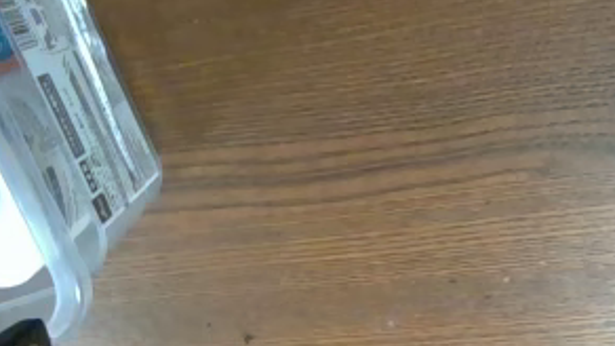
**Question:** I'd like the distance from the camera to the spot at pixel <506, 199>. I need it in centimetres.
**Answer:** 28.4

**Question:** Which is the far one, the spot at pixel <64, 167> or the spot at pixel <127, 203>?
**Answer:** spot at pixel <127, 203>

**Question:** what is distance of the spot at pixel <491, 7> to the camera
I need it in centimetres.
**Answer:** 25.7

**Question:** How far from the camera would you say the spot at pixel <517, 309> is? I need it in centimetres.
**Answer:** 30.1

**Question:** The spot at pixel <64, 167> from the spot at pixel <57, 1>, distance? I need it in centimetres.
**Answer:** 7.0

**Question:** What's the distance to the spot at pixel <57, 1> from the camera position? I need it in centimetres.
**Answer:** 26.0

